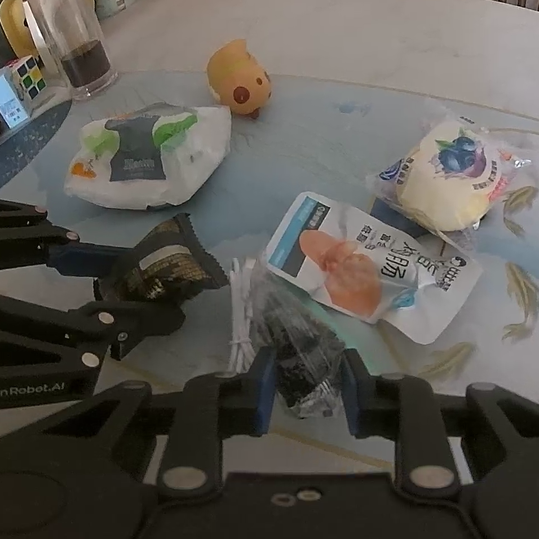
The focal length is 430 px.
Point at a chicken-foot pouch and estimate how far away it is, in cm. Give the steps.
Location: (352, 261)
Endpoints: (276, 230), (462, 304)
Size in pixels = sqrt((462 - 276)**2 + (304 - 230)**2) = 200 px
Actual size ~ 10.4 cm
Depth = focal length * actual size / size in pixels = 430 * 10.4 / 200 = 22.4 cm
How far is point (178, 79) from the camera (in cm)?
39.0
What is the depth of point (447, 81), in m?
0.34
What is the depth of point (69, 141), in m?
0.35
